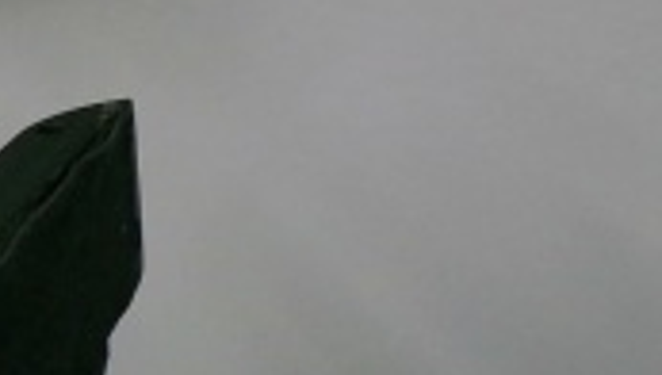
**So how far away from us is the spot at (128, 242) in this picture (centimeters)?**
Approx. 9.3 centimeters

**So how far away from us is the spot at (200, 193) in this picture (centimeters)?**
Approx. 22.5 centimeters

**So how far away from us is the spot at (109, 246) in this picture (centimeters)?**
Approx. 8.8 centimeters

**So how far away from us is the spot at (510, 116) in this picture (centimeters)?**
Approx. 23.0 centimeters

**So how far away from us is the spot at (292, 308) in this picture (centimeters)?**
Approx. 19.9 centimeters

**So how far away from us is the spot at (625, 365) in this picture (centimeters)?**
Approx. 18.0 centimeters

